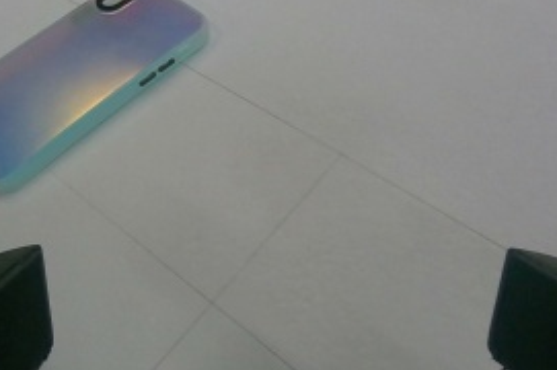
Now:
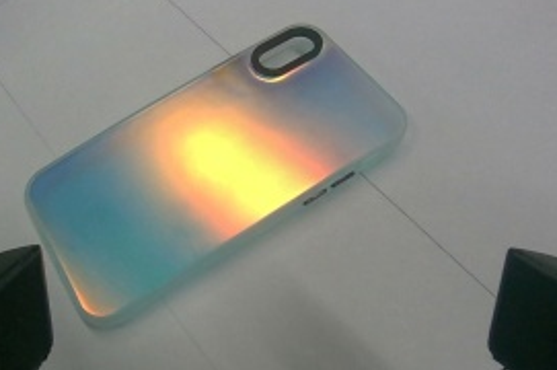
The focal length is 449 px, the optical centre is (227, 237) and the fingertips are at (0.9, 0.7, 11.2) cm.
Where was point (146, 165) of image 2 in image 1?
[22, 81]
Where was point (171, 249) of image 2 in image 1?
[44, 128]
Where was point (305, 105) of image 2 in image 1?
[134, 24]
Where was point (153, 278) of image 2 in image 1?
[32, 148]
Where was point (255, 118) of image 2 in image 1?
[99, 39]
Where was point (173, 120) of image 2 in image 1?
[41, 50]
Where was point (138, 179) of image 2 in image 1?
[18, 91]
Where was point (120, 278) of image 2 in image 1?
[8, 153]
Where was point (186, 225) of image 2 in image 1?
[53, 111]
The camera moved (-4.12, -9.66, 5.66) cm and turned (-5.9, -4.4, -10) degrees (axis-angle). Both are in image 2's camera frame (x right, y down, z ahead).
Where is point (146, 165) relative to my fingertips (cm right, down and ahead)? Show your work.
In image 1: (22, 81)
Lens distortion: small
Without the rotation = (22, 81) rotated by (5.9, 4.4, 10) degrees = (88, 1)
Shift in y = 1 − 165 = -164 px
Pixels from centre = 1 − 237 = -236 px
Depth = (focal length × move down − pixels from centre × move ahead) ÷ shift = (449 × (-9.66) − (-236) × 5.66) ÷ (-164) = (-4337.34 − (-1335.76)) ÷ (-164) = -3001.58 ÷ (-164) = 18.3 cm
Right of the camera = (x − centre x) × depth ÷ focal length = (146 − 227) × 18.3 ÷ 449 = -3.3 cm
Down from the camera = (y − centre y) × depth ÷ focal length = (165 − 237) × 18.3 ÷ 449 = -2.9 cm
From the fingertips = (right, down, depth) − fingertips = (-3.3, -2.9, 18.3) − (0.9, 0.7, 11.2) = (-4.2, -3.6, 7.1) cm
If I closed now, would that point be between the fingertips? no
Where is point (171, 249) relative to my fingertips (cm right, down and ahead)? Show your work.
In image 1: (44, 128)
Lens distortion: small
Without the rotation = (44, 128) rotated by (5.9, 4.4, 10) degrees = (103, 54)
Shift in y = 54 − 249 = -195 px
Pixels from centre = 54 − 237 = -183 px
Depth = (focal length × move down − pixels from centre × move ahead) ÷ shift = (449 × (-9.66) − (-183) × 5.66) ÷ (-195) = (-4337.34 − (-1035.78)) ÷ (-195) = -3301.56 ÷ (-195) = 16.9 cm
Right of the camera = (x − centre x) × depth ÷ focal length = (171 − 227) × 16.9 ÷ 449 = -2.1 cm
Down from the camera = (y − centre y) × depth ÷ focal length = (249 − 237) × 16.9 ÷ 449 = 0.5 cm
From the fingertips = (right, down, depth) − fingertips = (-2.1, 0.5, 16.9) − (0.9, 0.7, 11.2) = (-3.0, -0.2, 5.7) cm
If I closed now, would that point be between the fingertips? no
